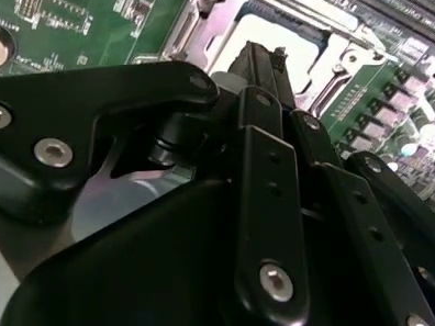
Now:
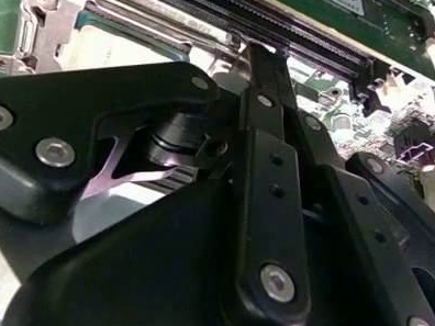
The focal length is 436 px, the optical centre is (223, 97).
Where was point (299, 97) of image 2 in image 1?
[411, 77]
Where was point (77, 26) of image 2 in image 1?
[237, 18]
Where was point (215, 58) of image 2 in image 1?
[349, 43]
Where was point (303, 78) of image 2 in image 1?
[411, 63]
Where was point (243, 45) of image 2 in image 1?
[373, 29]
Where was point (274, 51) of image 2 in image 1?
[397, 32]
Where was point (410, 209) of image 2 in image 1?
on the gripper
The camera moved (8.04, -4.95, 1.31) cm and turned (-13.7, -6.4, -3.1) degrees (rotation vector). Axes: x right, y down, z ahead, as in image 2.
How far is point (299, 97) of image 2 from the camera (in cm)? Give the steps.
In image 1: (411, 77)
Lens distortion: small
Without the rotation = (411, 77) rotated by (13.7, 6.4, 3.1) degrees = (485, -22)
Disparity in x = 485 - 299 = 186 px
Pixels from centre = 485 - 223 = 262 px
Depth = (focal length * move right - pixels from centre * move ahead) / disparity = (436 * 8.04 - 262 * 1.31) / 186 = (3505.44 - 343.22) / 186 = 3162.22 / 186 = 17.0 cm
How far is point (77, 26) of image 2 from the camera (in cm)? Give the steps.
In image 1: (237, 18)
Lens distortion: small
Without the rotation = (237, 18) rotated by (13.7, 6.4, 3.1) degrees = (297, -96)
Disparity in x = 297 - 77 = 220 px
Pixels from centre = 297 - 223 = 74 px
Depth = (focal length * move right - pixels from centre * move ahead) / disparity = (436 * 8.04 - 74 * 1.31) / 220 = (3505.44 - 96.94) / 220 = 3408.5 / 220 = 15.5 cm
